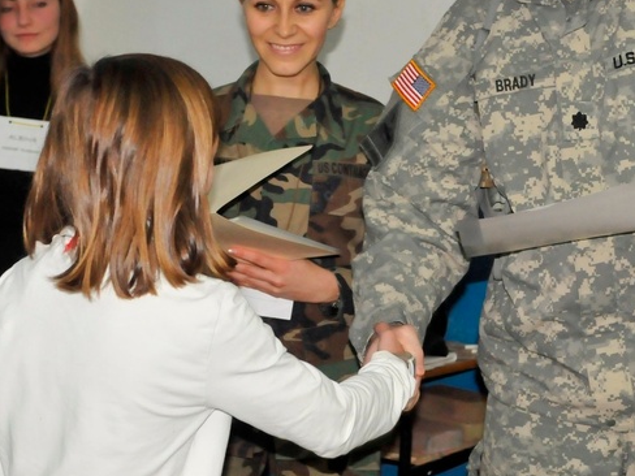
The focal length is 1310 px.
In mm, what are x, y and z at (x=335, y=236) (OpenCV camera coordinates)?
(38, -4, 2814)

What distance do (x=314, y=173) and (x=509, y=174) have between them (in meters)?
0.61

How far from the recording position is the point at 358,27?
3.85 m

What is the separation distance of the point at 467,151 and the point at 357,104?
55 centimetres

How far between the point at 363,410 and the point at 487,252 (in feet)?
1.64

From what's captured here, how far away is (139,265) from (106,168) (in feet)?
0.46

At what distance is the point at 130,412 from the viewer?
1775 mm

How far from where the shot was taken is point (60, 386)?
5.94ft

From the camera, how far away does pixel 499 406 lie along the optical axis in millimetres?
2366

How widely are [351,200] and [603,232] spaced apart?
83cm

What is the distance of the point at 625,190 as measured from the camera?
2031mm

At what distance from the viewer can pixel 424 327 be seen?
229cm

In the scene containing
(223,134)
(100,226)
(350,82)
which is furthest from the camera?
(350,82)

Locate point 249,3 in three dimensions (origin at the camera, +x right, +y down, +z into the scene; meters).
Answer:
(-0.15, -0.52, 2.86)

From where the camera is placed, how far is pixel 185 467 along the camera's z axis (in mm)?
1866

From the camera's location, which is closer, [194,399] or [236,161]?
[194,399]

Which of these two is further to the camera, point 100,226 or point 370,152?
point 370,152

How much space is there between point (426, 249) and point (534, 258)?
0.66ft

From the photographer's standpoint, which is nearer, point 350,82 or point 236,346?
point 236,346

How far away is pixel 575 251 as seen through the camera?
2253mm

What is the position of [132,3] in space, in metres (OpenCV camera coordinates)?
(-0.63, -0.79, 4.41)

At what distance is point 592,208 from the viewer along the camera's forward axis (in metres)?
2.08

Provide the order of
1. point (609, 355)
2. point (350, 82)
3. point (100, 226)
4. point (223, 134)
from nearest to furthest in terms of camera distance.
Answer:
point (100, 226) → point (609, 355) → point (223, 134) → point (350, 82)
